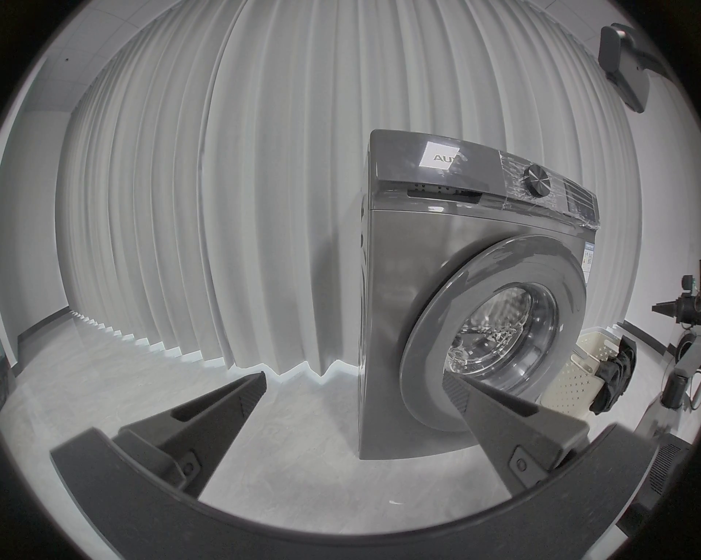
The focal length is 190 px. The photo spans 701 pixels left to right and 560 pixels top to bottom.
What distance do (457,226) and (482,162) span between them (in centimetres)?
11.5

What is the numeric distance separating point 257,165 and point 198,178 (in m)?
0.279

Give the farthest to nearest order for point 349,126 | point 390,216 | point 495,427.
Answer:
point 349,126, point 390,216, point 495,427

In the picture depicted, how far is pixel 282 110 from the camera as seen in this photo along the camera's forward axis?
1.762 ft

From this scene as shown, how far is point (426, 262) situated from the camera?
0.279m

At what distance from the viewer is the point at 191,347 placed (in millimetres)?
853

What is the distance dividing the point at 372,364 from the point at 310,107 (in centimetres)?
81.1

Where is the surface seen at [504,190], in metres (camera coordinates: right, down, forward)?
(0.243, -0.141, 0.232)

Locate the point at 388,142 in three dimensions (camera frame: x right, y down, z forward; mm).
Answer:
(55, -195, 232)

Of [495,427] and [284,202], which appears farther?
[284,202]

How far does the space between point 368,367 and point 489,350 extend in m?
0.351

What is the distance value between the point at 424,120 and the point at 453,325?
30.34 inches

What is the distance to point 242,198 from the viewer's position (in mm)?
635

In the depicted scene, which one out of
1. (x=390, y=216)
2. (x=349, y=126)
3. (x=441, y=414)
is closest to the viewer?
(x=390, y=216)

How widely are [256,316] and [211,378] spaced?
0.447 m

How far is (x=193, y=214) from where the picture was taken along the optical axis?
655 millimetres

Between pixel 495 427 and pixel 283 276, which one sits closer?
pixel 495 427

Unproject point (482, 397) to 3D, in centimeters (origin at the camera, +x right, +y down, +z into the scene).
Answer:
(5.6, 5.0, 6.2)

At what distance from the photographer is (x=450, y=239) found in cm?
26.6

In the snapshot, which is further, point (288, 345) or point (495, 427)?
point (288, 345)

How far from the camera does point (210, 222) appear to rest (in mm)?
643

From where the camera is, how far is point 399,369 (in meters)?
0.333

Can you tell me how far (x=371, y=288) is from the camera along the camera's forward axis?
0.296 meters
